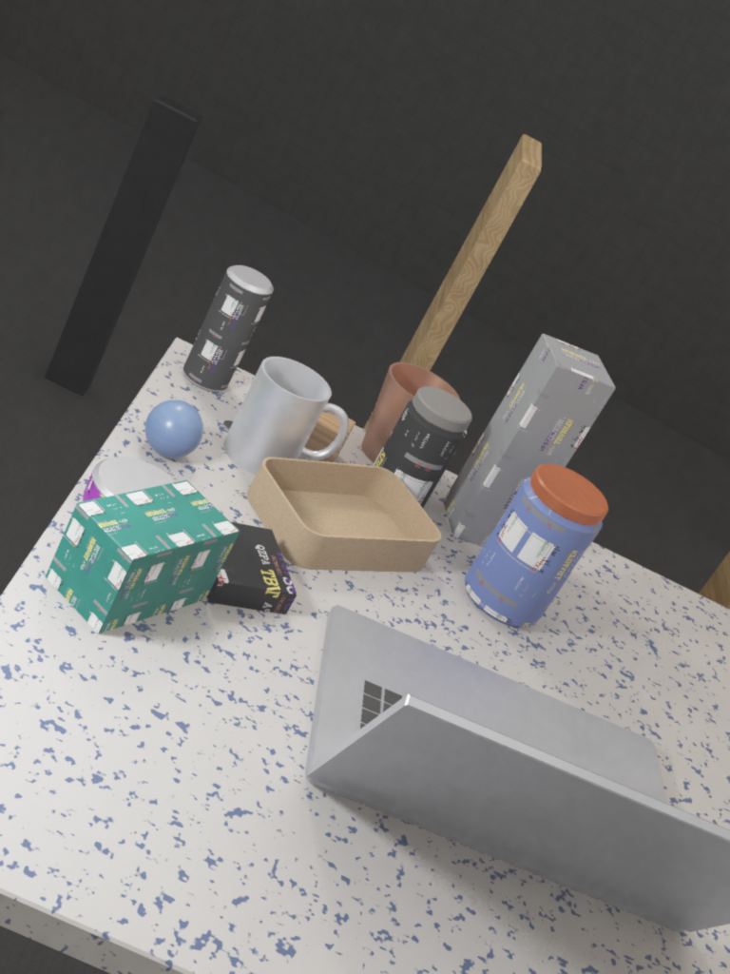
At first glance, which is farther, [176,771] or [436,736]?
[176,771]

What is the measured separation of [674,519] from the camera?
398.6 cm

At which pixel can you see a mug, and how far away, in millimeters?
[281, 416], 1325 millimeters

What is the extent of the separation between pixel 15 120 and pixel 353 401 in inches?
59.32

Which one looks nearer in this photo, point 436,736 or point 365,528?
point 436,736

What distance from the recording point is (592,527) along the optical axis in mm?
1294

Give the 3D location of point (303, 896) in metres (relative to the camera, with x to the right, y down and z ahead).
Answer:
(-0.042, 0.283, 0.926)

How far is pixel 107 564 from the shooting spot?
3.387ft

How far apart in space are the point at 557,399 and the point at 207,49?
3454mm

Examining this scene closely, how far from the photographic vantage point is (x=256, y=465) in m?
1.354

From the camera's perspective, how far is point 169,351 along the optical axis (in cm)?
149.4

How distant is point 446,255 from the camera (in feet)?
14.922

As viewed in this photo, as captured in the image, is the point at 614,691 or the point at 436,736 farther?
the point at 614,691

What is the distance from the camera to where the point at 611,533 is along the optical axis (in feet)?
12.179

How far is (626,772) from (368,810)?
29.3cm

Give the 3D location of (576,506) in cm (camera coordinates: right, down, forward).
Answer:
(20.2, 1.9, 127.6)

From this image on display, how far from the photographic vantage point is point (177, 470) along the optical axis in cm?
130.0

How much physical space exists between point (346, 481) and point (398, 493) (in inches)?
2.22
